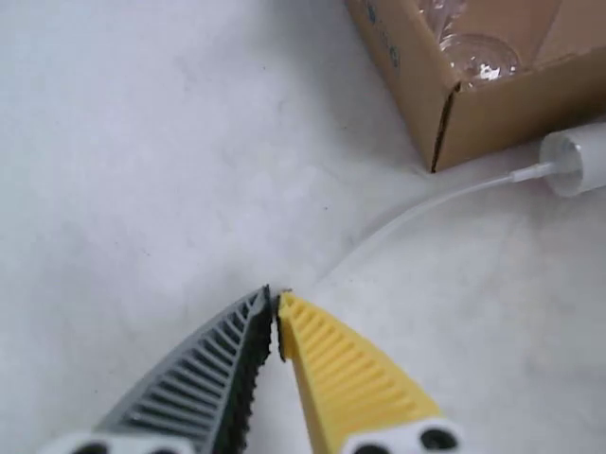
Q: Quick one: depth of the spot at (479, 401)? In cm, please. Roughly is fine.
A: The depth is 14 cm.
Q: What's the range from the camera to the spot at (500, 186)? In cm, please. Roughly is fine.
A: 17 cm.
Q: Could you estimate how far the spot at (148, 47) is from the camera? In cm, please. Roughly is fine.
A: I'd estimate 23 cm.
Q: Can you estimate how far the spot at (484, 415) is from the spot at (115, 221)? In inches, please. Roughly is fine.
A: It comes to 7 in.
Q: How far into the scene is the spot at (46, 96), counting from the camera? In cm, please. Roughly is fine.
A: The camera is 23 cm from the spot at (46, 96).
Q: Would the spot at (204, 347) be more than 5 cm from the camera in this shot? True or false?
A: True.
